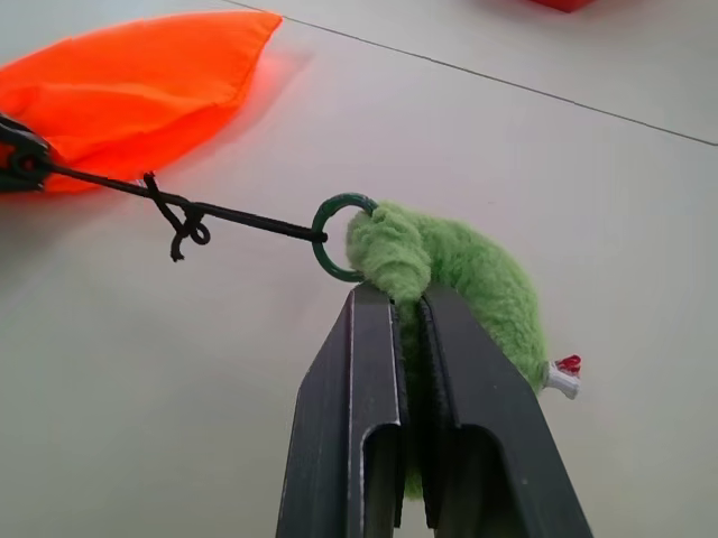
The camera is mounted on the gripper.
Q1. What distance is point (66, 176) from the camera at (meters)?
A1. 0.218

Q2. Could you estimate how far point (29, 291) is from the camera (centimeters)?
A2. 19.5

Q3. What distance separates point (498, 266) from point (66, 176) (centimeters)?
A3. 21.4

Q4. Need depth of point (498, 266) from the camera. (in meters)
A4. 0.105

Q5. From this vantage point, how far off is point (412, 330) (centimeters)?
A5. 8.1

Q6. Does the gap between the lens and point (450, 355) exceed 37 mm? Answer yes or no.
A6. yes

